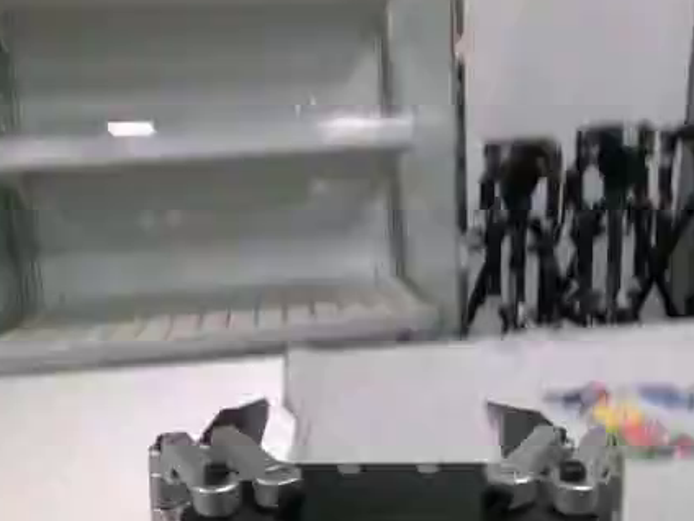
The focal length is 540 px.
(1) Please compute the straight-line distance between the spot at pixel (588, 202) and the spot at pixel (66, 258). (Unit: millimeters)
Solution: ~1257 millimeters
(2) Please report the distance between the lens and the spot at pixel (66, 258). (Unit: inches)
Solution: ~52.3 inches
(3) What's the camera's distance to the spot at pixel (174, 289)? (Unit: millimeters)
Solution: ~1377 millimeters
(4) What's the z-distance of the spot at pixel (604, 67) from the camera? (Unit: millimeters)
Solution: ~1719 millimeters
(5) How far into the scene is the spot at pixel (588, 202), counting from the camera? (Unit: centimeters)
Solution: ~124.5 centimeters
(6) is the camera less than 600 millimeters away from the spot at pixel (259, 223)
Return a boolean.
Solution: False
